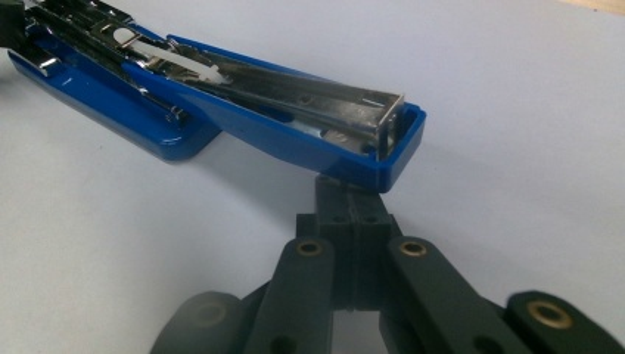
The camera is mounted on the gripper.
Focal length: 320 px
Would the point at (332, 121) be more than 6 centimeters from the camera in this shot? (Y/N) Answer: Y
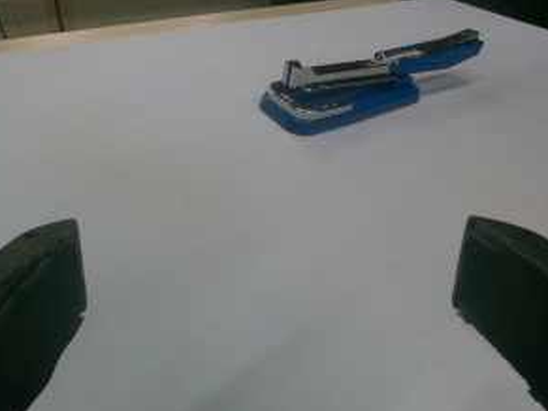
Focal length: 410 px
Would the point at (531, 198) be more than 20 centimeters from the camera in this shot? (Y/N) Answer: Y
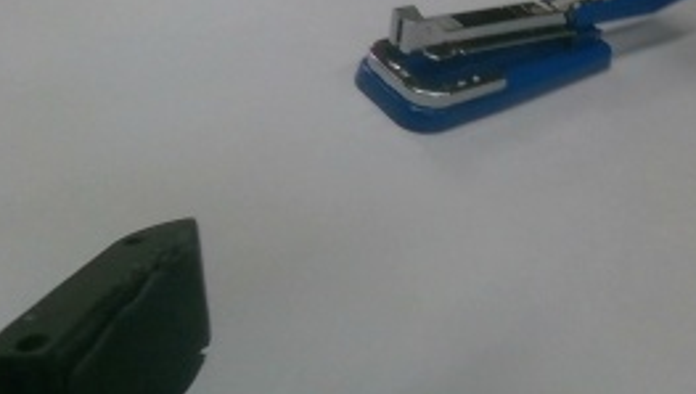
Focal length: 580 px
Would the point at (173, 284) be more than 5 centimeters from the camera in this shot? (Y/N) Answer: Y
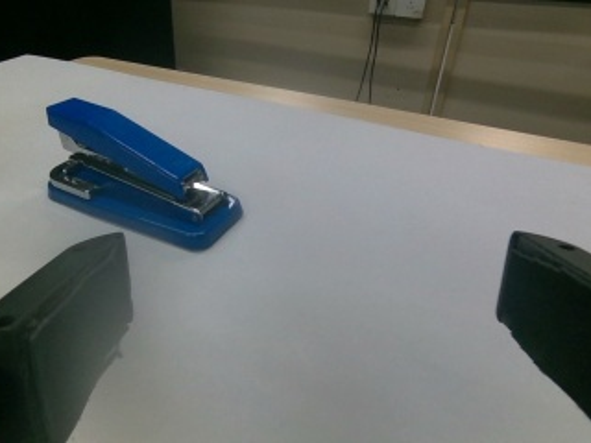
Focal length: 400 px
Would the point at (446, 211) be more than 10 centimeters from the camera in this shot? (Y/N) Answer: Y
